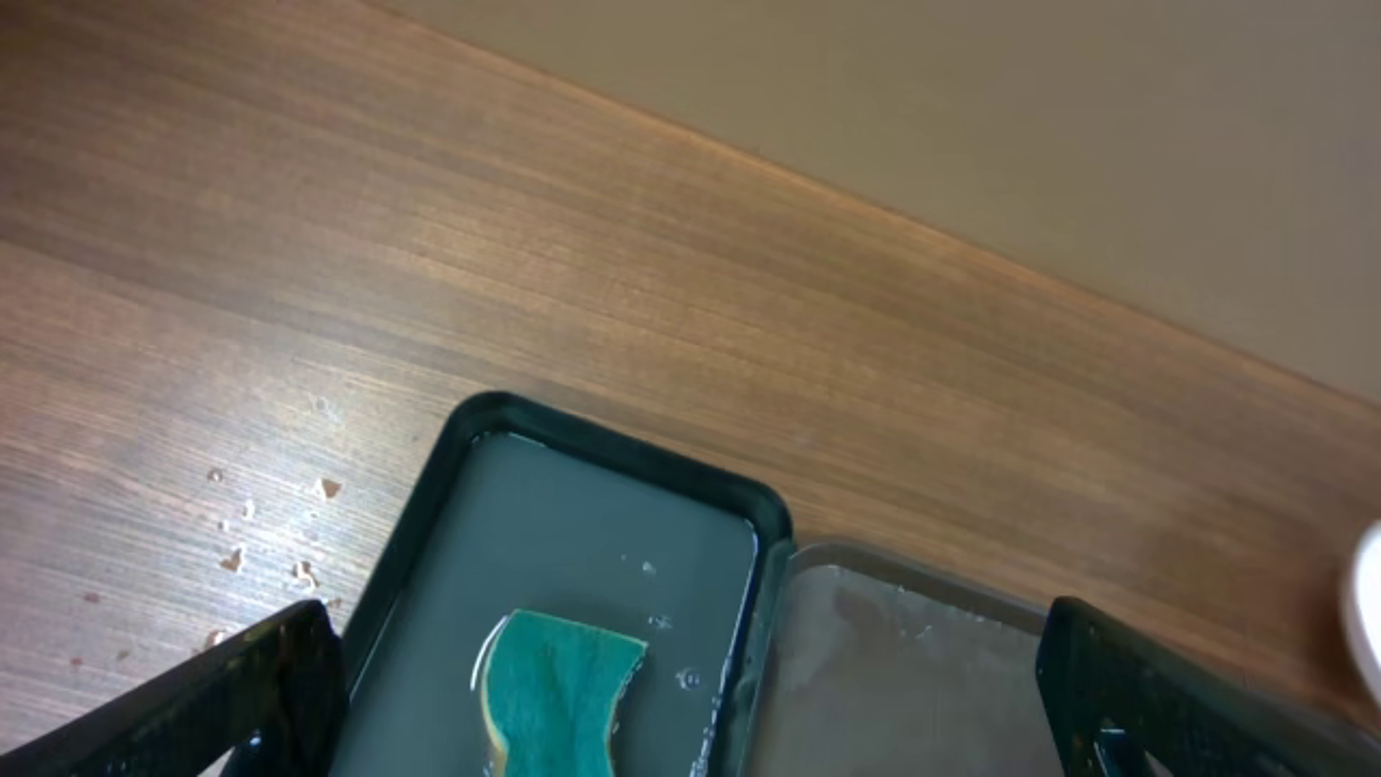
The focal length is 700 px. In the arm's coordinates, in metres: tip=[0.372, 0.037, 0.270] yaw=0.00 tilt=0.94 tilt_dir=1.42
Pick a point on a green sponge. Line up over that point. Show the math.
Green sponge: at (557, 661)
Going straight down, the gripper lands at: (572, 713)
Error right in the picture ≈ -0.009 m
Error up in the picture ≈ 0.024 m
Picture right, in the arm's axes = (cos(yaw), sin(yaw)) = (cos(0.00), sin(0.00)) = (1.000, 0.000)
Picture up, in the arm's axes = (-sin(yaw), cos(yaw)) = (0.000, 1.000)
Move = error right × picture right + error up × picture up = -0.009 × (1.000, 0.000) + 0.024 × (0.000, 1.000) = (-0.009, 0.024) m
Target = tip + move = (0.372, 0.037) + (-0.009, 0.024) = (0.363, 0.061) m
Distance to move = √((-0.009)² + 0.024²) = 0.026 m
Lined up before the move (within 0.02 m)? 0.026 ≥ 0.02, so no
